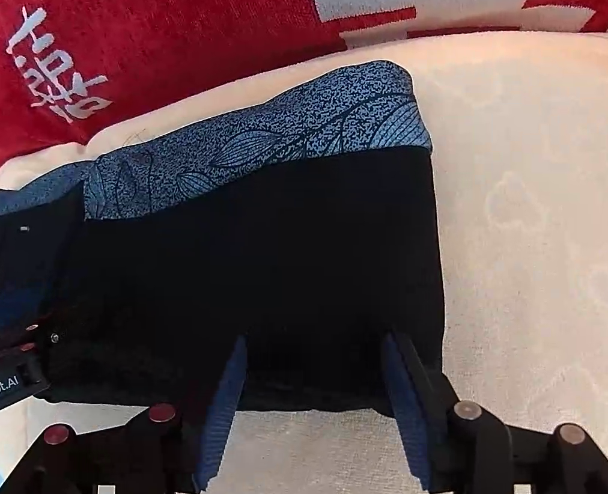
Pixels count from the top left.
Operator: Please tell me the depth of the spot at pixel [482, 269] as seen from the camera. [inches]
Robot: 6.0 in.
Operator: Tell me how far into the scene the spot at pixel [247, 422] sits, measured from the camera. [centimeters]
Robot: 17.5 cm.
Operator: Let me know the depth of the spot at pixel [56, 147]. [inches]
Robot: 15.6 in.
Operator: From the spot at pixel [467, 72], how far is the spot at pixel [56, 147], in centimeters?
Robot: 47.6 cm.
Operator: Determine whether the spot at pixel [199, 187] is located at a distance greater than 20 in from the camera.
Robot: No.
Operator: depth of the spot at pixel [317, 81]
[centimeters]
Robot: 17.8 cm.
